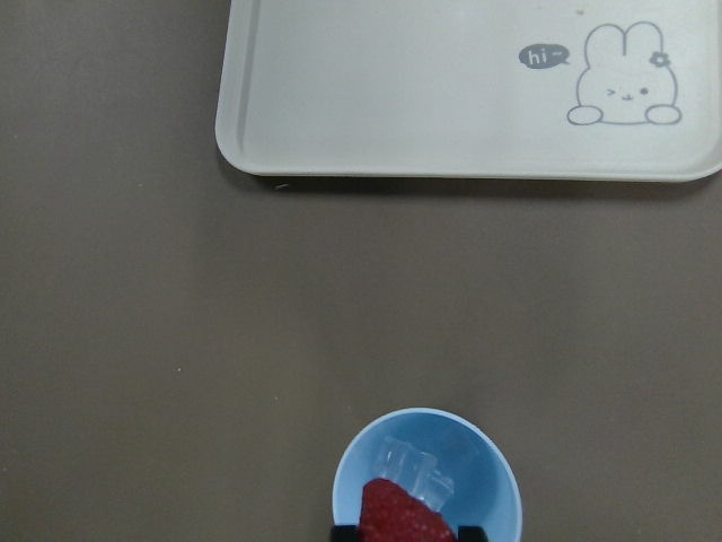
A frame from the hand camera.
Query: Going by depth from the camera, is point (632, 459) the nearer one relative to the strawberry near (398, 517)?
Result: no
Query: I'd like the distance from the camera to point (402, 224). Tell me briefly.
Result: 12.4 in, roughly.
Query: What is the distance between the camera and point (221, 515)? Answer in a sentence.
Result: It's 12.3 in away.
Query: How far away from the viewer does point (675, 160) sit? Answer in a sentence.
Result: The camera is 11.3 in from point (675, 160).
